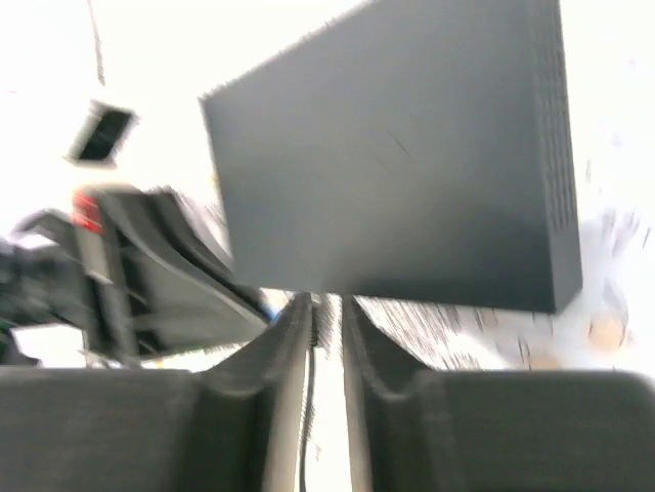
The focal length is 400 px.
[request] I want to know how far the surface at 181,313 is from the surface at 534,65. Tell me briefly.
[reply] Around 19.8cm.
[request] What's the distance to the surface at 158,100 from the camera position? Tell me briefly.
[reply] Maybe 29.4cm.
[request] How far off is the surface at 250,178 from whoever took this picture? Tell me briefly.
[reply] Approximately 18.8cm.
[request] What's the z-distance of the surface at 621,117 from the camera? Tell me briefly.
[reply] Maybe 10.5cm.
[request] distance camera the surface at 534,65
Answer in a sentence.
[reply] The surface at 534,65 sits about 9.7cm away.
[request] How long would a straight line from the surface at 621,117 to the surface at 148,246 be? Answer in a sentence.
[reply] They're about 20.9cm apart.
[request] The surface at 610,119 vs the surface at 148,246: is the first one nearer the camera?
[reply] yes
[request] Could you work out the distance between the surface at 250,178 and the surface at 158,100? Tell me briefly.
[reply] Straight line: 15.8cm.
